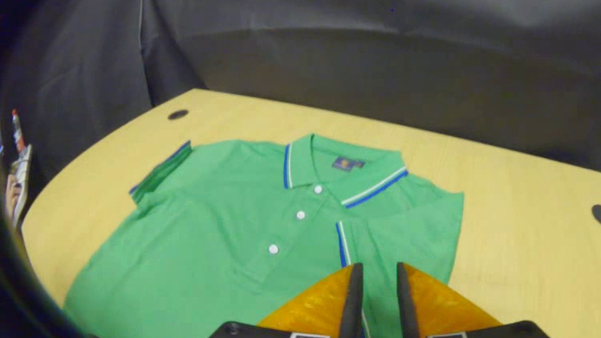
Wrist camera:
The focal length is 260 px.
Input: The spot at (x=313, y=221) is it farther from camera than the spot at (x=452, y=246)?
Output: Yep.
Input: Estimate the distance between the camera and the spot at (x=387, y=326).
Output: ~0.159m.
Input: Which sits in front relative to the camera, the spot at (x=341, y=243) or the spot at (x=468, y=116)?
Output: The spot at (x=341, y=243).
